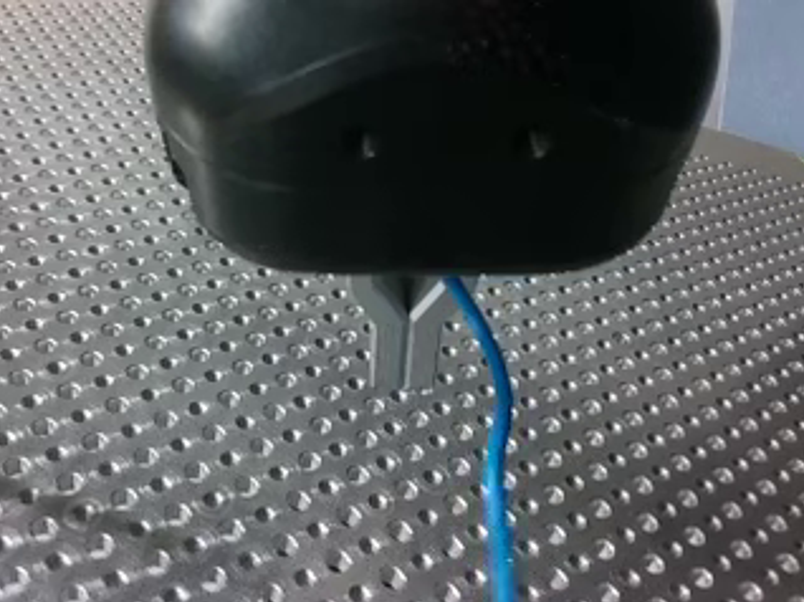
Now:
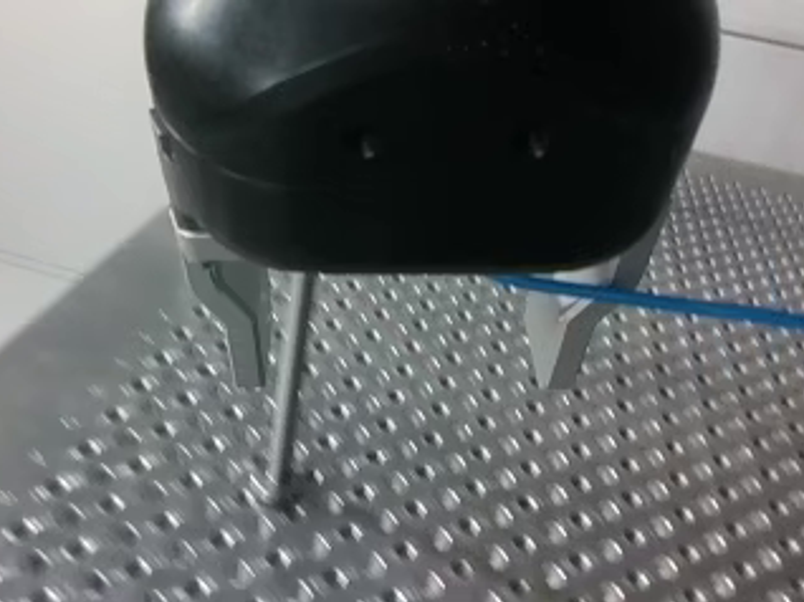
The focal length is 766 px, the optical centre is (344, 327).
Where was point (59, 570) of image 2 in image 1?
out of view
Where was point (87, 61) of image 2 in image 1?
out of view
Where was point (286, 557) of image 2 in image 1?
out of view
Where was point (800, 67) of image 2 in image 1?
out of view
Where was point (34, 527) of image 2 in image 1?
out of view
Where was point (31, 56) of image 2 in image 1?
out of view
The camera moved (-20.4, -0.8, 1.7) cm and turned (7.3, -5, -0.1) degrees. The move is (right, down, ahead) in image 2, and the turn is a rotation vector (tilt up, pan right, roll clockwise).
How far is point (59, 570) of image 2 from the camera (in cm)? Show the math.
In image 1: out of view, so can't triangulate
Depth ≈ 24.3 cm
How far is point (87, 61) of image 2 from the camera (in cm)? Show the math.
In image 1: out of view, so can't triangulate
Depth ≈ 128.4 cm
